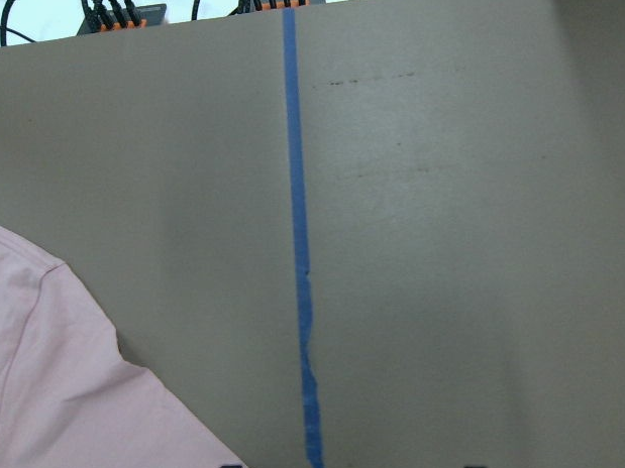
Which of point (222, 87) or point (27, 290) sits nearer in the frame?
point (27, 290)

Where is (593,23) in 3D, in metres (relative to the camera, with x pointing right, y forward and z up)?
(0.214, 0.354, 0.161)

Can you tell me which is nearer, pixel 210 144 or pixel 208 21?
pixel 210 144

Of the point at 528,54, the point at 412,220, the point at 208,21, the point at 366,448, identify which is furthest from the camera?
the point at 208,21

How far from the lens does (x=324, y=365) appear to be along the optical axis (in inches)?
11.75

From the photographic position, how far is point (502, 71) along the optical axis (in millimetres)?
349

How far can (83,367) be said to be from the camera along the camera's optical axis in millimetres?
312

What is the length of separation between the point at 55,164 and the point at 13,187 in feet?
0.117

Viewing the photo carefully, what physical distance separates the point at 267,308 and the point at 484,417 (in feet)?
0.491

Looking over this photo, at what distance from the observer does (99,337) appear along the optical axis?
317mm

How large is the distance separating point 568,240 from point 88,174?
0.348 metres

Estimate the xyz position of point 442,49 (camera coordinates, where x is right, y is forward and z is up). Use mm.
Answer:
(101, 359, 142)

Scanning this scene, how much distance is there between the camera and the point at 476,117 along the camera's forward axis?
1.114 feet

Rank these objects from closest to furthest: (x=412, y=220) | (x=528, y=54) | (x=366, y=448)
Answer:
(x=366, y=448)
(x=412, y=220)
(x=528, y=54)

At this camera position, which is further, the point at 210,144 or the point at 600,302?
the point at 210,144

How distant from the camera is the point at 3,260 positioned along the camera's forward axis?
341 millimetres

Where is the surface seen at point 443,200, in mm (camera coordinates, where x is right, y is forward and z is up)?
(91, 323, 23)

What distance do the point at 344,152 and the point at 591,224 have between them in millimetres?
172

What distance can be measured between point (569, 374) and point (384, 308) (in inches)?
4.60

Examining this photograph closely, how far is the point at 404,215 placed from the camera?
0.323 m

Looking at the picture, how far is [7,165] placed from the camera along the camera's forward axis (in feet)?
1.206

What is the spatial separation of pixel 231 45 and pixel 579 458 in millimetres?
376

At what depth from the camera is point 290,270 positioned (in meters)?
0.320
